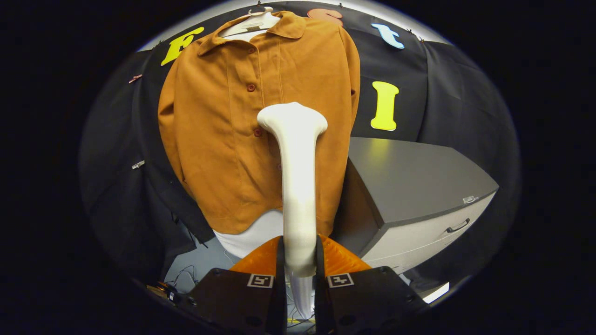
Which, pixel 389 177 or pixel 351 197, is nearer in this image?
pixel 389 177

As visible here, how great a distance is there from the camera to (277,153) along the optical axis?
0.284 meters

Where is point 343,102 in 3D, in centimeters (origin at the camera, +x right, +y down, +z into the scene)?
(7.7, -15.0, 24.3)

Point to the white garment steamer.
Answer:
(298, 186)

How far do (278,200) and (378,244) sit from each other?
0.750 feet

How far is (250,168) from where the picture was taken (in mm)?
296

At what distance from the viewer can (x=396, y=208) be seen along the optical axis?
0.528ft

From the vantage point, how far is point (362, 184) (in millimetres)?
220

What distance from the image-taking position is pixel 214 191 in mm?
306

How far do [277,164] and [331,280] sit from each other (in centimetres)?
25.7

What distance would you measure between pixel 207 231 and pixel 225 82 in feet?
4.334

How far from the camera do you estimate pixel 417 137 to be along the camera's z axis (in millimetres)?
768

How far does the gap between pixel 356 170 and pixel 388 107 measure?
67.1 cm

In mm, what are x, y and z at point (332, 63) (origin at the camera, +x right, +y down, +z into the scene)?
(56, -233, 205)

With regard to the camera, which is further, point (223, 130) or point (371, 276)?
point (223, 130)

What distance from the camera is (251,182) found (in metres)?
0.313

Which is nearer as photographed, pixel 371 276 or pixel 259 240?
pixel 371 276

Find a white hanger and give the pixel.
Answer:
(253,23)

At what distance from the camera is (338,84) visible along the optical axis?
22.6 cm
